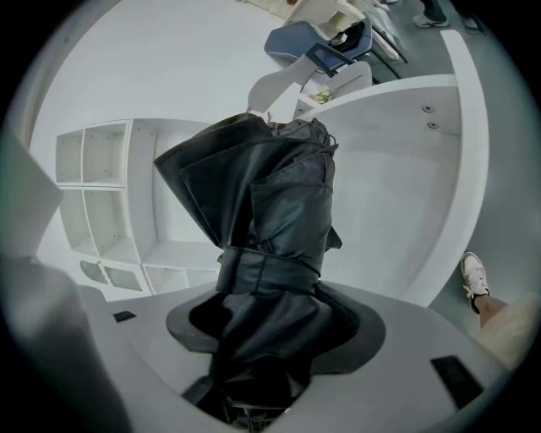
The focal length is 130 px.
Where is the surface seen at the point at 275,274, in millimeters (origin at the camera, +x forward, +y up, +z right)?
(76, -36, 2)

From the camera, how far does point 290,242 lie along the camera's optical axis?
7.8cm

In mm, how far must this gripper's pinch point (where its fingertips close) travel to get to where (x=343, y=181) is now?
217

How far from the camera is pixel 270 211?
7.9cm

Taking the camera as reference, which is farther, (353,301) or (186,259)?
(186,259)

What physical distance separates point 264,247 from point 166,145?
2.814 feet

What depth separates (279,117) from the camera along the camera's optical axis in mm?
212

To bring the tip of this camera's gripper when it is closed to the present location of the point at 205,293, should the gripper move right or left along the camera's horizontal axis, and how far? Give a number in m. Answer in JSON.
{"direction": "left", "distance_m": 0.036}

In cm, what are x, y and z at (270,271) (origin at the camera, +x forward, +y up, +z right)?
(7.6, -3.4, -0.1)

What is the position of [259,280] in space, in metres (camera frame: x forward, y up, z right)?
(0.075, -0.040, -0.008)

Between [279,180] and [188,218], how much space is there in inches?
33.95

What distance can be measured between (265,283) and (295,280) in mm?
19

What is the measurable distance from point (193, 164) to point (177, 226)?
885 mm

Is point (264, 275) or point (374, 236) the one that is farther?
point (374, 236)

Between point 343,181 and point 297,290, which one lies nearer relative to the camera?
point 297,290

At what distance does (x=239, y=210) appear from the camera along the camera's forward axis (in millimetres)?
80

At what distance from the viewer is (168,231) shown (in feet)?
2.349

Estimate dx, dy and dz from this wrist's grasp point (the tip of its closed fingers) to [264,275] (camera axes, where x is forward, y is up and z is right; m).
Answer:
(-0.031, 0.017, 0.002)

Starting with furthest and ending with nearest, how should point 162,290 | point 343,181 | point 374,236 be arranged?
point 162,290
point 343,181
point 374,236

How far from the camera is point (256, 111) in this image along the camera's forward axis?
23.2 cm

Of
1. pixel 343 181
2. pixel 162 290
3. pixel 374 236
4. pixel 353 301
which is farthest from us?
pixel 162 290

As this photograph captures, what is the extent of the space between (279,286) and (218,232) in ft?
0.177

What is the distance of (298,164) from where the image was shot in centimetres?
7.7

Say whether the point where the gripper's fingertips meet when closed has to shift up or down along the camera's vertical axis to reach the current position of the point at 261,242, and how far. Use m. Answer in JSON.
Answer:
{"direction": "up", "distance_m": 0.037}

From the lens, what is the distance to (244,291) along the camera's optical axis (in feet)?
0.248

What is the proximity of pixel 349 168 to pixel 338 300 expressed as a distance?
0.732ft

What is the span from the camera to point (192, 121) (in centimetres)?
37.7
